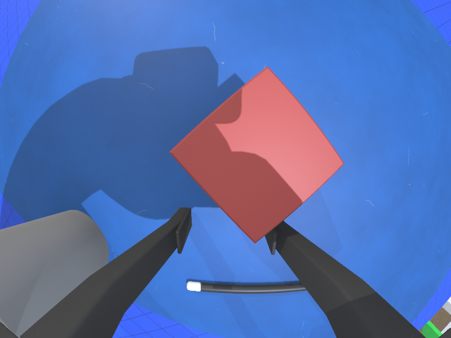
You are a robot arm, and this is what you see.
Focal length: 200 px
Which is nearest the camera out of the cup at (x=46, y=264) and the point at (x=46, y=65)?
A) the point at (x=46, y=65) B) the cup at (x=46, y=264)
B
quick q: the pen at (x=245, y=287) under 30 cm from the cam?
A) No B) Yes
B
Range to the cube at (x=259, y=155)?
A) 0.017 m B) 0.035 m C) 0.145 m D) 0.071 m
D
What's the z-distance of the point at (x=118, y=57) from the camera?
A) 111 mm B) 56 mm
A
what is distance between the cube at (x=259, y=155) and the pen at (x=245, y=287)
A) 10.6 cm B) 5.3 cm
A
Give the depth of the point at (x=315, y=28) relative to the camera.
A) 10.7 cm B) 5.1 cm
A
